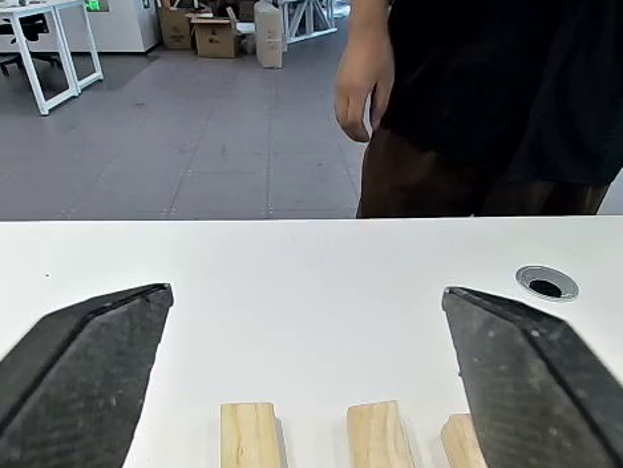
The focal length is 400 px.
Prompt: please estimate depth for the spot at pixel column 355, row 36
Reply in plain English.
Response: I'd say 572 mm.

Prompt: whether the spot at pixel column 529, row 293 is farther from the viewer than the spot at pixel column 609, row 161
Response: nope

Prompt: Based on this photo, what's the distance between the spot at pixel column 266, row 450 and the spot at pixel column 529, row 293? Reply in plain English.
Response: Just about 314 mm.

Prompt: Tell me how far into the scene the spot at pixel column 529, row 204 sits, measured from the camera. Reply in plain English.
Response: It's 679 mm away.

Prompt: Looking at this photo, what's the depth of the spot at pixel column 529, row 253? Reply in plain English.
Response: It's 469 mm away.

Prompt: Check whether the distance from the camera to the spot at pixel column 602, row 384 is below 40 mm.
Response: nope

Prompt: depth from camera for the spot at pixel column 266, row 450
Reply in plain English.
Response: Approximately 231 mm.

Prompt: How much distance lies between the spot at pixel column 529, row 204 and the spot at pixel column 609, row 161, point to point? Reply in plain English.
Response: 124 mm

